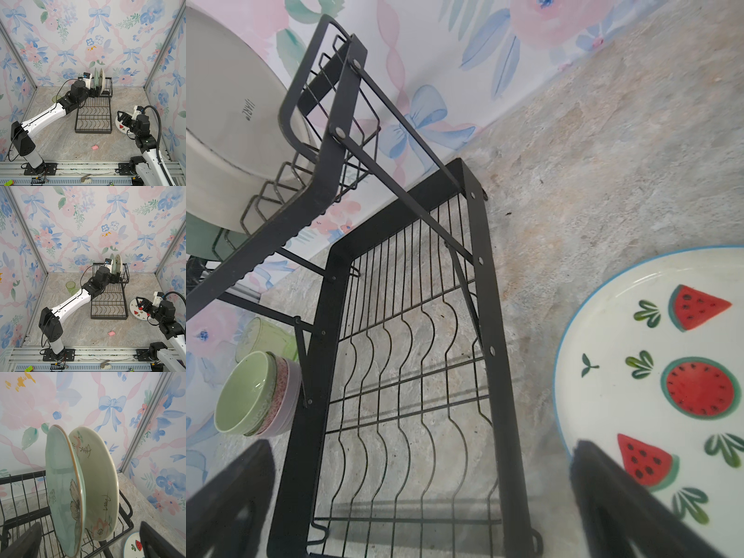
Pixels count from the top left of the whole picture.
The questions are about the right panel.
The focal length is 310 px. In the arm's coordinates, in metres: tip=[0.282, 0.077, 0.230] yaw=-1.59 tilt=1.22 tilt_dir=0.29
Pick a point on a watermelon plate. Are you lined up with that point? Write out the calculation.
Watermelon plate: pixel (725, 361)
Going straight down, the gripper lands at: (604, 495)
Gap right in the picture ≈ 0.100 m
Gap up in the picture ≈ 0.068 m
Picture right, in the arm's axes = (cos(yaw), sin(yaw)) = (cos(-1.59), sin(-1.59)) = (-0.019, -1.000)
Picture up, in the arm's axes = (-sin(yaw), cos(yaw)) = (1.000, -0.019)
Move = gap right × picture right + gap up × picture up = 0.100 × (-0.019, -1.000) + 0.068 × (1.000, -0.019) = (0.066, -0.101) m
Target = tip + move = (0.282, 0.077) + (0.066, -0.101) = (0.348, -0.024) m
Length of the move = √(0.066² + (-0.101)²) = 0.121 m
Lined up (within 0.02 m)? 0.121 ≥ 0.02, so no
